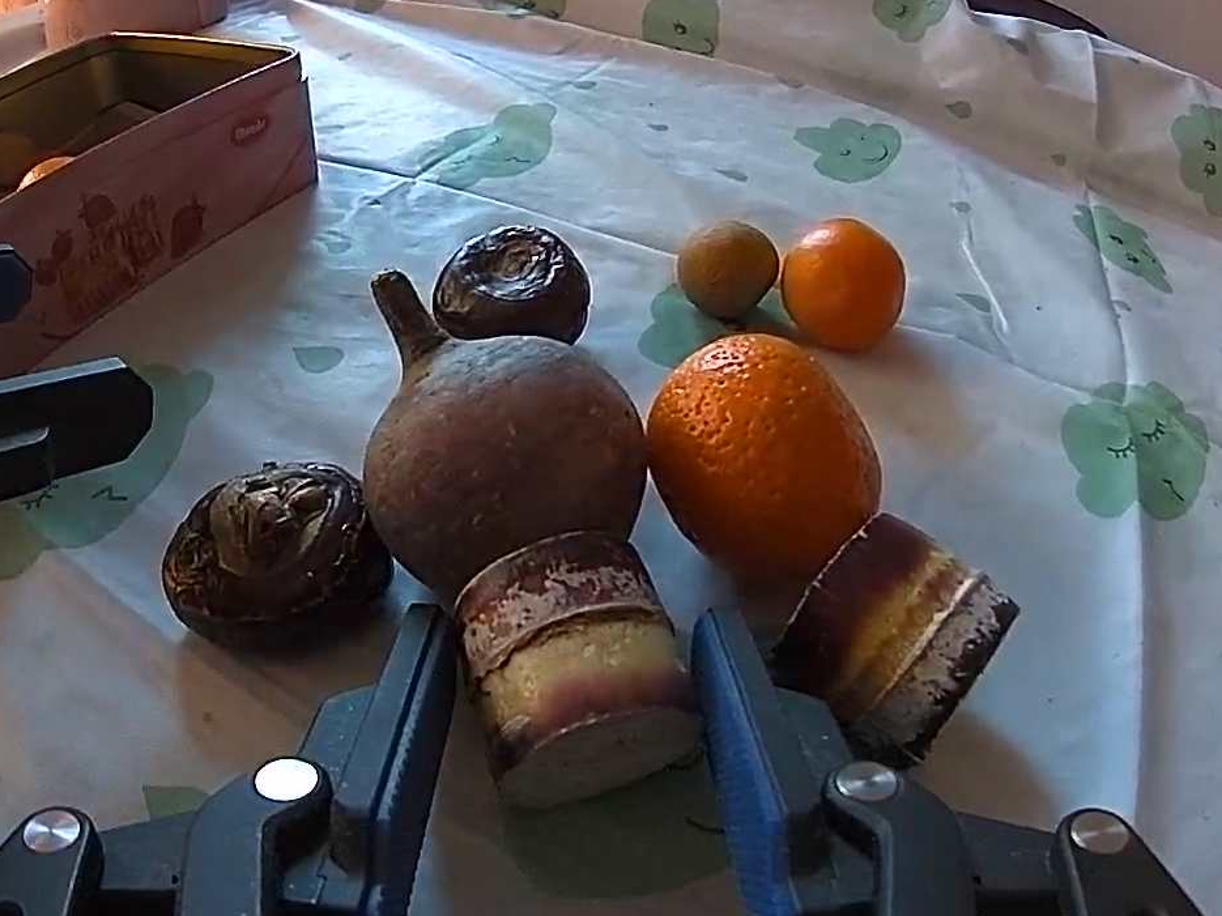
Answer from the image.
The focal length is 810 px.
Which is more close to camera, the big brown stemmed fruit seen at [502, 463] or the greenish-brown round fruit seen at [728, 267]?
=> I'd say the big brown stemmed fruit.
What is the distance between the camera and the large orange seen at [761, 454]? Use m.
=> Roughly 0.128 m.
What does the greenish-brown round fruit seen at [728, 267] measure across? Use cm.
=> Around 2.7 cm, I'd say.
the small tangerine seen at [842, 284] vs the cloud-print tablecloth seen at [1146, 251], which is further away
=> The cloud-print tablecloth sits farther back.
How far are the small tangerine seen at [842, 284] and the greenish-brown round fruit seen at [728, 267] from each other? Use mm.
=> Just about 30 mm.
